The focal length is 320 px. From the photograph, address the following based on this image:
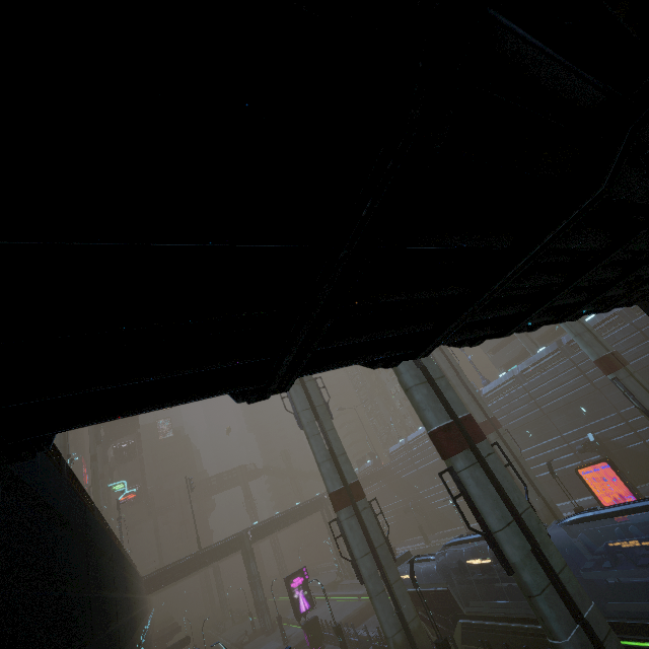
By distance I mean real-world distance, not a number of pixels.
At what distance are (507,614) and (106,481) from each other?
245ft

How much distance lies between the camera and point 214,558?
43.3 metres

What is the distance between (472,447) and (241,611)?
7456 centimetres

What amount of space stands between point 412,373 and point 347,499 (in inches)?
430

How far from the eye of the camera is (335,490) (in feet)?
65.2

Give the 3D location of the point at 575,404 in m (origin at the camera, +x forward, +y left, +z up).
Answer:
(33.16, -25.64, -8.13)

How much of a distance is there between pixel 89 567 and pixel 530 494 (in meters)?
28.9

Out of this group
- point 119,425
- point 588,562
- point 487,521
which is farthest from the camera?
point 119,425

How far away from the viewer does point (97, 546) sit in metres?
9.13

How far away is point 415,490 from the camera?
178 feet

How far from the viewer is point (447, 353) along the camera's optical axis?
31938 mm

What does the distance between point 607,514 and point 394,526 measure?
55.6 metres

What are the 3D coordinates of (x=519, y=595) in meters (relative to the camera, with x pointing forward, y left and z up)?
(16.88, -10.15, -14.11)

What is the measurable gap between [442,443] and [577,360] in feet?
95.3

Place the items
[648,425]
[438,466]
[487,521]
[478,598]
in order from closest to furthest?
[487,521] < [478,598] < [648,425] < [438,466]

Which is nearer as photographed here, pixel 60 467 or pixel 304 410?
pixel 60 467

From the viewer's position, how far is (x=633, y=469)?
2988cm

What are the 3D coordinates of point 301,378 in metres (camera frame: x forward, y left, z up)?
(23.75, 1.67, -3.97)

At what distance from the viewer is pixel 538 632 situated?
46.3ft

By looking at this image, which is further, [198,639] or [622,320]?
[198,639]

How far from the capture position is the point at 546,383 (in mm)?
35062

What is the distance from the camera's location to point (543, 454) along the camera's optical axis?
119 feet

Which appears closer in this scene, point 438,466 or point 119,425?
point 438,466
